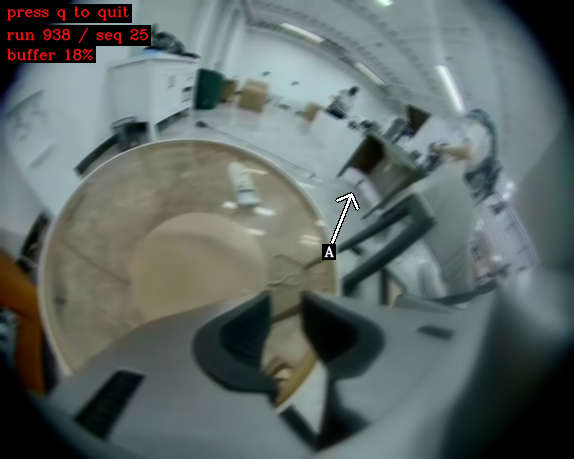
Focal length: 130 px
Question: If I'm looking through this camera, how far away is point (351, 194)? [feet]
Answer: 5.1 feet, roughly.

